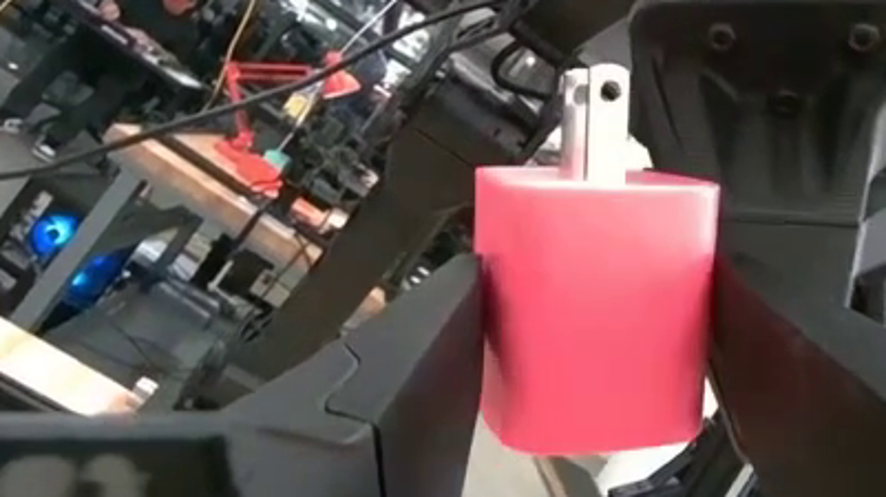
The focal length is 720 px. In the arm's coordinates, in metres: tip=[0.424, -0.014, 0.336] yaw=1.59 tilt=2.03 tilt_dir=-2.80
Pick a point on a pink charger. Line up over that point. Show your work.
Pink charger: pixel (593, 235)
Where the gripper would land: (607, 286)
Error right in the image ≈ -0.006 m
Error up in the image ≈ -0.013 m (measured parallel to the ground, though from here the point appears above the landing spot)
Image right, in the arm's axes = (cos(yaw), sin(yaw)) = (cos(1.59), sin(1.59)) = (-0.019, 1.000)
Image up, in the arm's axes = (-sin(yaw), cos(yaw)) = (-1.000, -0.019)
Move = error right * image right + error up * image up = -0.006 * (-0.019, 1.000) + (-0.013) * (-1.000, -0.019) = (0.013, -0.006) m
Goal = tip + move = (0.424, -0.014) + (0.013, -0.006) = (0.437, -0.020) m
Distance to move = sqrt(0.013^2 + (-0.006)^2) = 0.014 m
Lined up already (within 0.02 m)? 0.014 < 0.02, so yes
